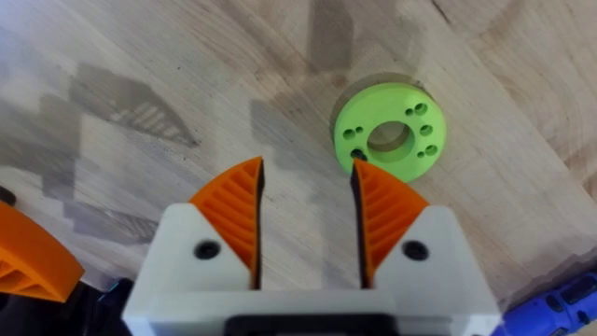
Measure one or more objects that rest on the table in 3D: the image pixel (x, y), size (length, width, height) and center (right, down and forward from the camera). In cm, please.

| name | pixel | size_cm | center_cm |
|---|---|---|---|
| green plastic ring | [374, 105] | [8.9, 7.6, 2.1] | [7.4, -3.2, 27.9] |

